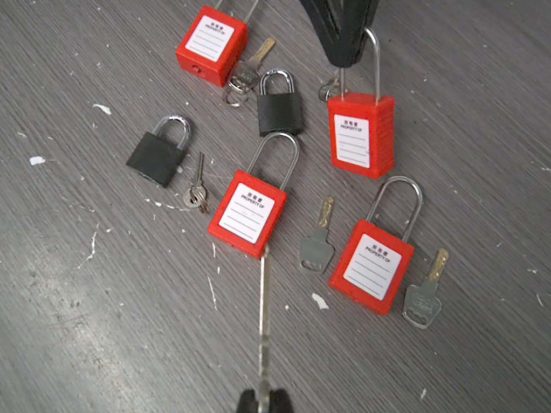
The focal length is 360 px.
(1) Put a dot at the midpoint of the black padlock at (155, 158) and the red padlock at (367, 276): is the black padlock at (155, 158) to the dot's right or left?
Solution: left
(2) Sweeping across the image from its right edge, which of the small key at (421, 310) or the black padlock at (155, 158) would the gripper draw level with first?
Solution: the small key
(3) Which of the red padlock at (367, 276) or the black padlock at (155, 158) has the larger y coordinate if y increases downward in the image?
Solution: the red padlock
